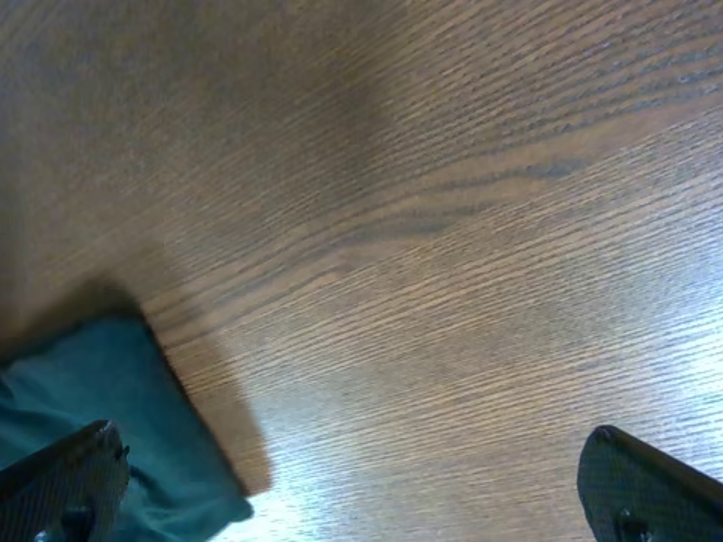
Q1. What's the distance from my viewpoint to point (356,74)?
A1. 0.19 metres, roughly.

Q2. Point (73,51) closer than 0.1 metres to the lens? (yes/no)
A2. no

